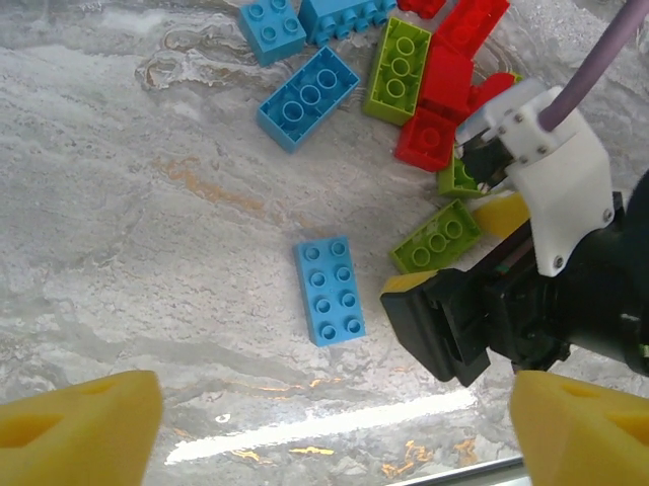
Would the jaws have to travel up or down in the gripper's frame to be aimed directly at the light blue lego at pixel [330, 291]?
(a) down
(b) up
a

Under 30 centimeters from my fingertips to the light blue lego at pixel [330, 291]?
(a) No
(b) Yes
b

